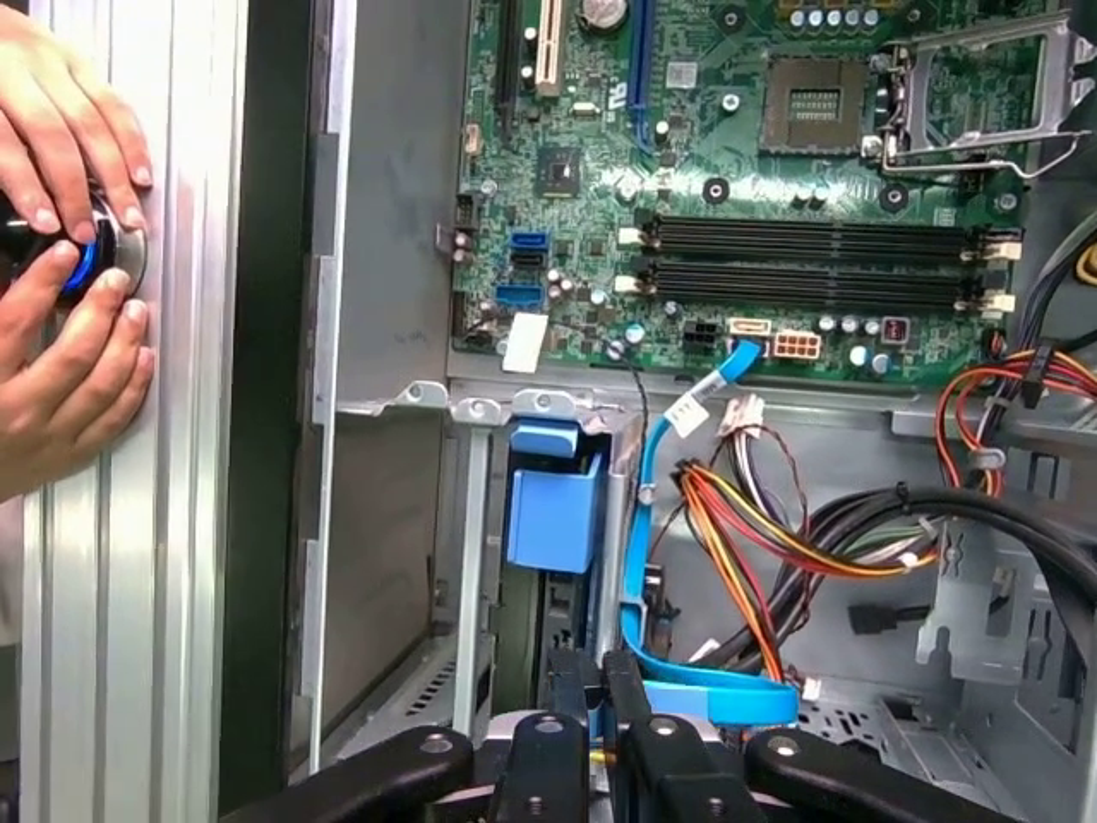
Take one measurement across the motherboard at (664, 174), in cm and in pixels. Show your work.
Real span: about 24.8 cm
Endpoints: (462, 162), (1024, 198)
Span in pixels = sqrt((1024 - 462)^2 + (198 - 162)^2) = 563 px
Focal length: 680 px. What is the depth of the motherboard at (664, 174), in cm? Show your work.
Depth = focal length * real span / span in pixels = 680 * 24.8 / 563 = 30.0 cm
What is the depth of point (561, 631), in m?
0.191
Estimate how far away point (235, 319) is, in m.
0.180
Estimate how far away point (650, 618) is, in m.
0.312
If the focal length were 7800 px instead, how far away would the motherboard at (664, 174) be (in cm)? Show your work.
Depth = focal length * real span / span in pixels = 7800 * 24.8 / 563 = 343.6 cm
